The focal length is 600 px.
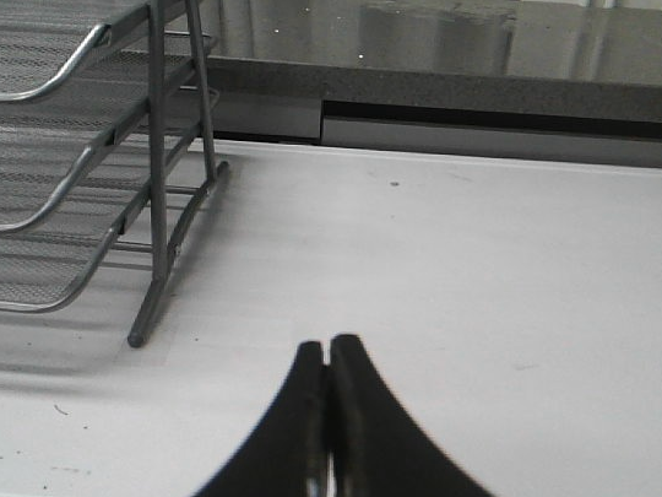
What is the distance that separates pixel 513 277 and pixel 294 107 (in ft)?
1.046

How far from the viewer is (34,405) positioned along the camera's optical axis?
338 millimetres

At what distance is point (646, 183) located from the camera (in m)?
0.646

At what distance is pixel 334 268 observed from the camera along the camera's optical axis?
1.549 feet

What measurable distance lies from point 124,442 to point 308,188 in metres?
0.325

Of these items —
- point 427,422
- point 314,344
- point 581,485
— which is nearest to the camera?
point 314,344

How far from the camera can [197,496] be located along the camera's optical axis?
0.068 metres

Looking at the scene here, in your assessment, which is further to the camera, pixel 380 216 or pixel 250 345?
pixel 380 216

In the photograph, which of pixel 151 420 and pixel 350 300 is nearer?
pixel 151 420

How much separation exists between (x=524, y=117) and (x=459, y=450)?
444 millimetres

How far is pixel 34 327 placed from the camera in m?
0.393

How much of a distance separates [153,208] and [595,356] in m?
0.305

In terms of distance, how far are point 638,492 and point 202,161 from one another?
470mm

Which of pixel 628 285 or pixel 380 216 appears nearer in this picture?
pixel 628 285

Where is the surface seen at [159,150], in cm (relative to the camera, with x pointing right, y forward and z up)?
(-11.1, 39.0, 6.4)

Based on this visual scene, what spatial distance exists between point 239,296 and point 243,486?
0.369m

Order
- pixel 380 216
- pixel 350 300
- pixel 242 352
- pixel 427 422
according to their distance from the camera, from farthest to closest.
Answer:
pixel 380 216, pixel 350 300, pixel 242 352, pixel 427 422

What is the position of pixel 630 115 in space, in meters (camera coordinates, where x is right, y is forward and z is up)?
(0.316, 0.640, 0.140)

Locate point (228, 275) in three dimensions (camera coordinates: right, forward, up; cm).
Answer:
(-7.7, 45.5, -2.0)

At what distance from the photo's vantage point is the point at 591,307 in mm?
447

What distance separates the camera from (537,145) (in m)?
0.675

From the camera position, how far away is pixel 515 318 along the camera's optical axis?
1.412 ft

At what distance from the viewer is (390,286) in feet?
1.493
